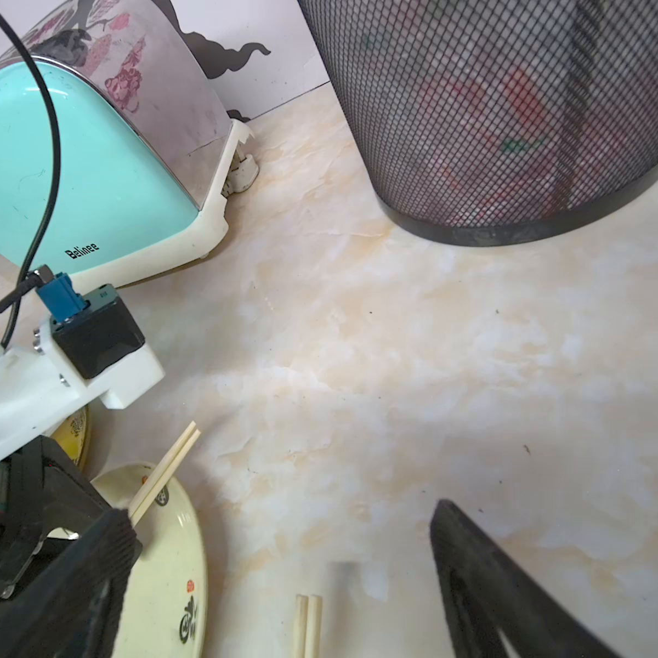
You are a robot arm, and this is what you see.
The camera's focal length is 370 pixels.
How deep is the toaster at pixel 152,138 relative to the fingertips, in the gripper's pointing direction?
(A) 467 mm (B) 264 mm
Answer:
(B) 264 mm
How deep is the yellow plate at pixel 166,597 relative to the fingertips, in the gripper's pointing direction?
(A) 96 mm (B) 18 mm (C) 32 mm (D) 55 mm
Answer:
(D) 55 mm
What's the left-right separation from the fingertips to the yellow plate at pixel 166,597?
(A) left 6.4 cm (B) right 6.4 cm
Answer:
(A) left 6.4 cm
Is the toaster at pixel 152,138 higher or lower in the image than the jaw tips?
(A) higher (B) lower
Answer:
(A) higher
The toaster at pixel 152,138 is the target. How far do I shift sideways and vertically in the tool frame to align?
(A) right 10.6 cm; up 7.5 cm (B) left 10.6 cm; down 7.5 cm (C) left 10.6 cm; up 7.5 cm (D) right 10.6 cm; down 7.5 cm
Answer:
(C) left 10.6 cm; up 7.5 cm
